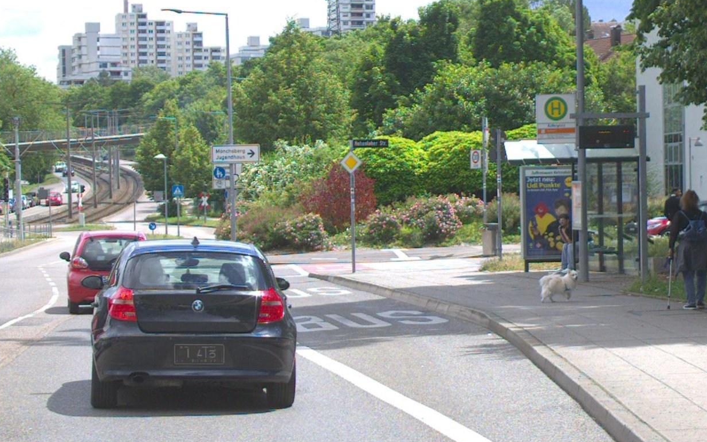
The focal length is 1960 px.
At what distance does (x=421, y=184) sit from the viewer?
249 ft

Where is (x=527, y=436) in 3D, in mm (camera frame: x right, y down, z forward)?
(1259, 1540, 14112)

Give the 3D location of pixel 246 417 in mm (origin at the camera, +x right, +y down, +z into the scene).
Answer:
(-872, 1583, 15913)

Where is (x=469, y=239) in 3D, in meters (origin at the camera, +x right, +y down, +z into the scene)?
(3.88, 0.61, 65.53)

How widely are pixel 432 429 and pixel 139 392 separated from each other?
8.53 feet

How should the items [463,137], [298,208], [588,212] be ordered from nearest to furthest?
[588,212] → [298,208] → [463,137]

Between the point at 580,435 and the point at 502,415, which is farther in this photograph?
the point at 502,415

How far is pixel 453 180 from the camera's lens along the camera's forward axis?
76.0 metres

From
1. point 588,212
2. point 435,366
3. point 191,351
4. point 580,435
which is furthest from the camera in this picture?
point 588,212

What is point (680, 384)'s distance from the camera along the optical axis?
16286 millimetres

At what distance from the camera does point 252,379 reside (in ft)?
50.7

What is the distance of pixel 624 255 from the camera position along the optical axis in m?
40.8

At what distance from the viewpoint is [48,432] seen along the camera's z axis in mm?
14868

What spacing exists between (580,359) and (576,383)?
1903mm

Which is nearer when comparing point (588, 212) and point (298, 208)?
point (588, 212)

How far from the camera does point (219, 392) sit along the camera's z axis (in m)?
16.2

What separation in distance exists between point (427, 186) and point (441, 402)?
2327 inches

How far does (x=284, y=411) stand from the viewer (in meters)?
16.6

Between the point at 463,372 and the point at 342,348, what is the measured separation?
4.87 m

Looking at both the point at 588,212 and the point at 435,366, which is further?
the point at 588,212

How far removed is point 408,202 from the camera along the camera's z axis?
76.6 meters

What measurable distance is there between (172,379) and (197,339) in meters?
0.37

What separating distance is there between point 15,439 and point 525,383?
5.81m
